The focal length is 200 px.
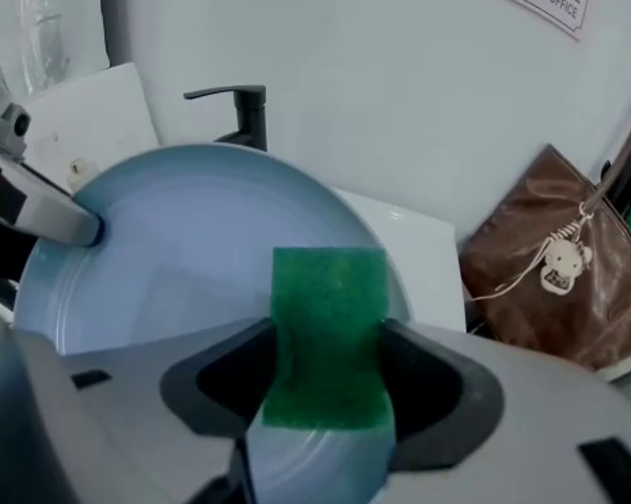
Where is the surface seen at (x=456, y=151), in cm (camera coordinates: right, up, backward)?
(21.9, 15.0, -25.0)

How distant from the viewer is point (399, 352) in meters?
0.077

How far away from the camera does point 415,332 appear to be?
7.6cm

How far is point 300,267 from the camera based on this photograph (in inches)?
4.00

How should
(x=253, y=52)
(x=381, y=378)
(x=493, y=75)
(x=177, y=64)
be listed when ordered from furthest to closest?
(x=177, y=64) → (x=253, y=52) → (x=493, y=75) → (x=381, y=378)

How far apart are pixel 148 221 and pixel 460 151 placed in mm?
384

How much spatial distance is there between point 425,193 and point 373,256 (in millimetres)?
297

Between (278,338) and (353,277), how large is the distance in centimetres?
4.7

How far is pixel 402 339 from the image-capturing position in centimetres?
7.7

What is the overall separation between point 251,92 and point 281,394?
11.54 inches

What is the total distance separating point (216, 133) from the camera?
0.383 meters

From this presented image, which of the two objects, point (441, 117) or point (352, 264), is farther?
point (441, 117)

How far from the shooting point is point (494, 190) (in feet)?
0.863

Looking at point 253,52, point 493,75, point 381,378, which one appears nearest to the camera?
point 381,378

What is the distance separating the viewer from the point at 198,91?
172 millimetres

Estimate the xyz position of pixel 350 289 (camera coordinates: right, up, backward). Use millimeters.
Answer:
(17, -18, -99)

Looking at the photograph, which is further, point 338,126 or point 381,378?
point 338,126

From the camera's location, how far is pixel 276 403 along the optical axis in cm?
9.5

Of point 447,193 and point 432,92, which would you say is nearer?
point 432,92

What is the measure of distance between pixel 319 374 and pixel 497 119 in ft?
1.196

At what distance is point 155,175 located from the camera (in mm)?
106

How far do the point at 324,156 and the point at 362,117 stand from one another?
0.100m

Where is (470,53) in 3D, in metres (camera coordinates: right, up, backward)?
(0.200, 0.249, -0.145)
